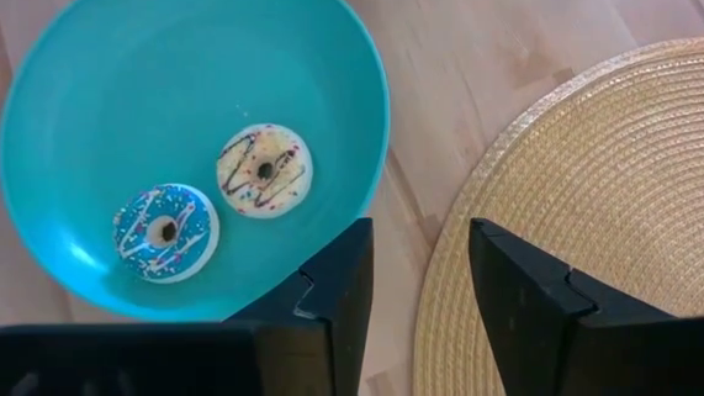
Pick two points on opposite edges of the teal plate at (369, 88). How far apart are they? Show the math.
Real size ≈ 19.5 cm
Edge pixels: (36, 257), (346, 2)
Apparent size = √((346 - 36)² + (257 - 2)²) = 401 px
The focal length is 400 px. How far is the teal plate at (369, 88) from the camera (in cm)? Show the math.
Depth = focal length × real size / apparent size = 400 × 19.5 / 401 = 19.5 cm
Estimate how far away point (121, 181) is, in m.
0.216
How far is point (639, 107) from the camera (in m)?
0.225
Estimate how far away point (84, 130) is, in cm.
21.8
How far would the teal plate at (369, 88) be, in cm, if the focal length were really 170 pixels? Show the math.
Depth = focal length × real size / apparent size = 170 × 19.5 / 401 = 8.3 cm
